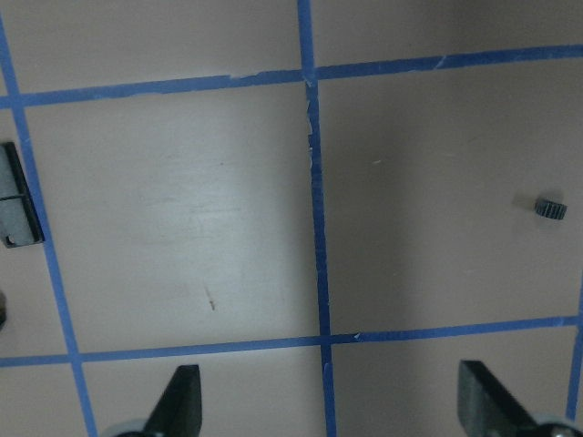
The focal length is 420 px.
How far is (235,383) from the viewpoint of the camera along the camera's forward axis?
417mm

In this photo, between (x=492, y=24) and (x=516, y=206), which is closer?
(x=492, y=24)

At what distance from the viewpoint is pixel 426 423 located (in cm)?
42.9

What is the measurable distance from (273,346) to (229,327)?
47 mm

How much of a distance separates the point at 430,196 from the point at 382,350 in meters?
0.155

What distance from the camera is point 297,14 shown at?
0.325 metres

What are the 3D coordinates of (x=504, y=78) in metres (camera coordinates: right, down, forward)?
(0.168, -0.113, 0.337)

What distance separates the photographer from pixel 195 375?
0.453 feet

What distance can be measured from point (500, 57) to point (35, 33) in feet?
1.201

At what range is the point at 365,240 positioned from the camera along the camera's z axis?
0.375 m

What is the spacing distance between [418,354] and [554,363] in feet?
0.439

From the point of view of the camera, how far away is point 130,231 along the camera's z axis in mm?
373

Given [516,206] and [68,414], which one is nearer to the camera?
[516,206]

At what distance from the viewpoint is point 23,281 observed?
0.386m

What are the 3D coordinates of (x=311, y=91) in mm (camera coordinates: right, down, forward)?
(14, -104, 341)

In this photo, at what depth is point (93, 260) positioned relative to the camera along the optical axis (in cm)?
38.1

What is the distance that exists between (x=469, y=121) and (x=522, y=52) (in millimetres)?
64

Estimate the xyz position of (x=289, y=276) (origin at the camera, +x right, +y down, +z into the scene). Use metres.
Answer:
(-0.004, 0.051, 0.385)

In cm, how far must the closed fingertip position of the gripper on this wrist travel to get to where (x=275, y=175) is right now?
22.3

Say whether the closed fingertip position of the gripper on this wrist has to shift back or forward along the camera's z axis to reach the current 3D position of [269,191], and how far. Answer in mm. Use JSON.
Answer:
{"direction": "forward", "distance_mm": 203}

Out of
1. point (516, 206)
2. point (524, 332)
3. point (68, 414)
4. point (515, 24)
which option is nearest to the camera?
point (515, 24)

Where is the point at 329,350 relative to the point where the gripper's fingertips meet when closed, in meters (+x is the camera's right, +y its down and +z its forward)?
(0.022, 0.068, 0.246)

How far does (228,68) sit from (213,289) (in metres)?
0.192

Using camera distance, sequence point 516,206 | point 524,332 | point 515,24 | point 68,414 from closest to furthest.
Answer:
1. point 515,24
2. point 516,206
3. point 524,332
4. point 68,414

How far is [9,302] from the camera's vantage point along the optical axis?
39.2cm

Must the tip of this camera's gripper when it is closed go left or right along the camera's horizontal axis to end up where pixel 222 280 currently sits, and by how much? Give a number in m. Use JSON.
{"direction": "left", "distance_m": 0.078}

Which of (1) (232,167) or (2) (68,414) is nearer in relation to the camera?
(1) (232,167)
